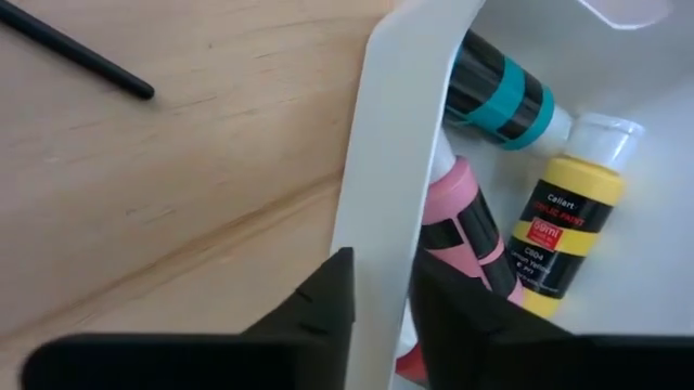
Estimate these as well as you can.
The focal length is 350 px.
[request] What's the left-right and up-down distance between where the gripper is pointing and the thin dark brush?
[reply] Left 8.8 cm; up 6.2 cm.
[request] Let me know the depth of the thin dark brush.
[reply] Approx. 9.8 cm.
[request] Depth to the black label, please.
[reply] Approx. 16.0 cm.
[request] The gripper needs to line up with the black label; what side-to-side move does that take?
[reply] Right 8.7 cm.
